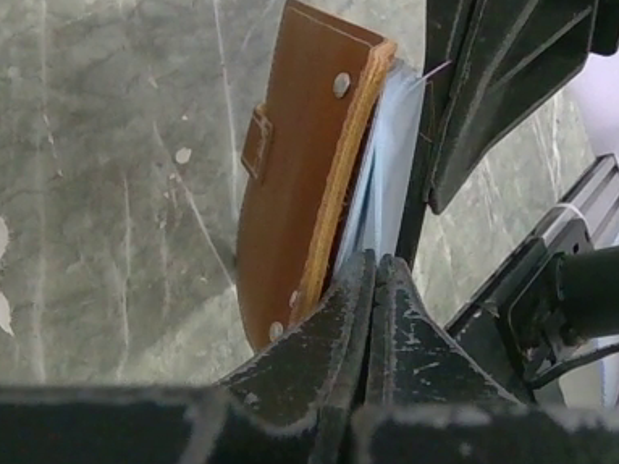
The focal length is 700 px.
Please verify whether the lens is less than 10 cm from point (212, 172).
No
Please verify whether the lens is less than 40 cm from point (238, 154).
Yes
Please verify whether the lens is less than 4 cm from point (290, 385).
No
